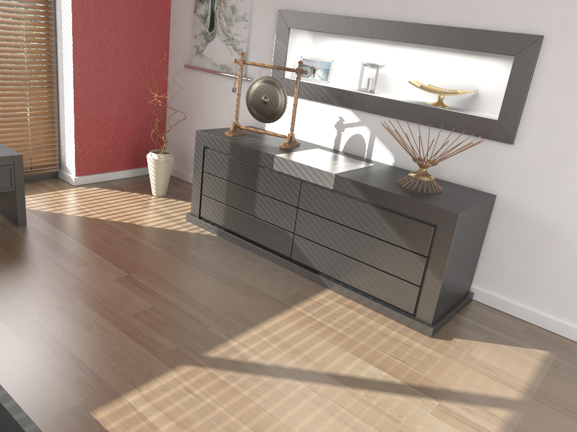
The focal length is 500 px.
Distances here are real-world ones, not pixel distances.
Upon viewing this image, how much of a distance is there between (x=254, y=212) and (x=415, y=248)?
1.00 metres

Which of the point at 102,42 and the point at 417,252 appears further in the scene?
the point at 102,42

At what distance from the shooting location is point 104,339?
2.00 m

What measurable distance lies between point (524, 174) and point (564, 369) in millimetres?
923

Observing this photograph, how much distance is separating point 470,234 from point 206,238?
5.03ft

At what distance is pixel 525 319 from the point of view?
2575mm

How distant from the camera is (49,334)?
78.1 inches

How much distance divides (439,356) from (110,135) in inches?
112

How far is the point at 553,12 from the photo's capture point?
88.8 inches

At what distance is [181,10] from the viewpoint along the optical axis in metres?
3.77

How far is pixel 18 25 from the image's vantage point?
328 centimetres

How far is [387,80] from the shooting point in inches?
122

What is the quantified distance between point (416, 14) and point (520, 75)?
2.12ft

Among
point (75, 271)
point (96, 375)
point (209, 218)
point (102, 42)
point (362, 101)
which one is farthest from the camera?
point (102, 42)

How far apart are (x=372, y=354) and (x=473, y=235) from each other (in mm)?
781

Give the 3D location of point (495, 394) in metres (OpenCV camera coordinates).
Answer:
(0.82, 0.71, 1.98)

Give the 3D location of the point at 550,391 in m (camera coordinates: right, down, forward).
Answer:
(1.07, 0.72, 2.04)

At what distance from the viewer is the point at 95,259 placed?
8.61ft

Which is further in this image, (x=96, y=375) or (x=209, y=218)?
(x=209, y=218)

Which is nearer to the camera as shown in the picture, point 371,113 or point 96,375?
point 96,375

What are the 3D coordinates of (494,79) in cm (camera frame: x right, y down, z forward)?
(111, -74, 270)

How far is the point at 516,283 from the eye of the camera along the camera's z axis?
2.59m

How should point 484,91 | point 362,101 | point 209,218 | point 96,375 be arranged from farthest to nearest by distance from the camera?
point 209,218 → point 362,101 → point 484,91 → point 96,375
